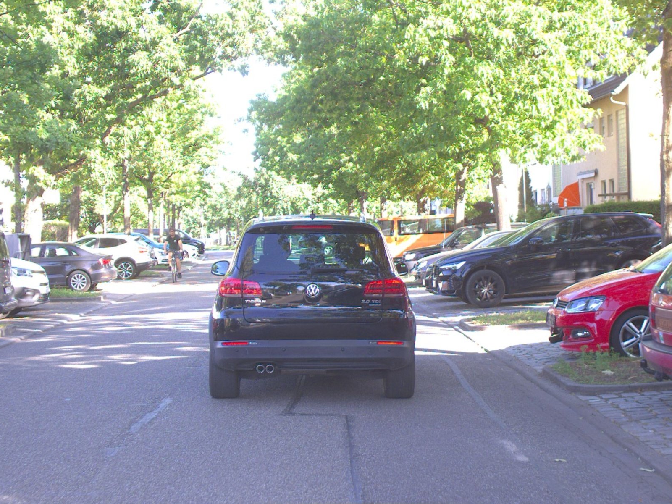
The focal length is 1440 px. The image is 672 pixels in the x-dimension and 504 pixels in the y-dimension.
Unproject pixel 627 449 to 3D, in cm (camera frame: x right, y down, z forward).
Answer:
(218, 147, 1076)

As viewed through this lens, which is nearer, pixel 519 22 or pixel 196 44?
pixel 519 22

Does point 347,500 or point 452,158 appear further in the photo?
point 452,158

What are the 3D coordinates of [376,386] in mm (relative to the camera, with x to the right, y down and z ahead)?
(348, 1157, 12447)

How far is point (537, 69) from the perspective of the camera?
4052 centimetres

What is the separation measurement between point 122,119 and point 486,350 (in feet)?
117

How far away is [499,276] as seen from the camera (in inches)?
1063

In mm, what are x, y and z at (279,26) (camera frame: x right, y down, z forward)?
(-1656, -6526, 41875)

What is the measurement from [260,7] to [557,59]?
9.08m

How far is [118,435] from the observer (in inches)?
450

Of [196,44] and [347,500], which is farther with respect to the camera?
[196,44]

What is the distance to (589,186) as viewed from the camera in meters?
67.4

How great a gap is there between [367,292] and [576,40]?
1205 inches

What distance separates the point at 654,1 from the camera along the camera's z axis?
2247 centimetres

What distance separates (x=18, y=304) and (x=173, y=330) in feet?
12.0

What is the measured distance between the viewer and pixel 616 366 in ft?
47.1

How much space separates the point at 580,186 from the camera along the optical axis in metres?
67.4

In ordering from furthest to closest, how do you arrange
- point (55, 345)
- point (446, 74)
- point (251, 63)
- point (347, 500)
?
point (251, 63), point (446, 74), point (55, 345), point (347, 500)

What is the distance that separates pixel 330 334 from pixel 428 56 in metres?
29.2

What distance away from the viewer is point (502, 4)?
129 feet

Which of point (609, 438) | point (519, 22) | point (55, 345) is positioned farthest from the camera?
point (519, 22)

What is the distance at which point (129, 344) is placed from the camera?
70.4ft

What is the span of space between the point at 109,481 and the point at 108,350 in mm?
11626
